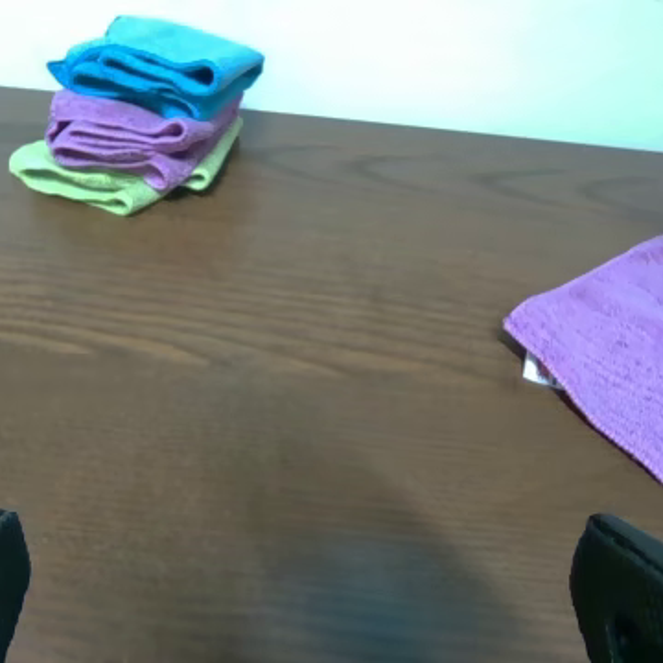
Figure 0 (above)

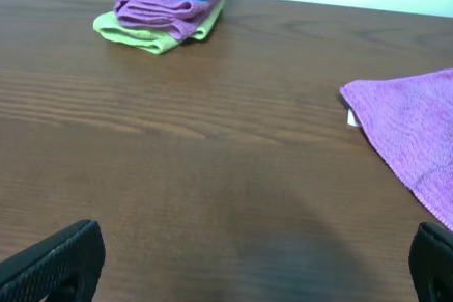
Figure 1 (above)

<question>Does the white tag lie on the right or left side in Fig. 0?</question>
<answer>right</answer>
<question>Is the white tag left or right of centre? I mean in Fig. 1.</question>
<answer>right</answer>
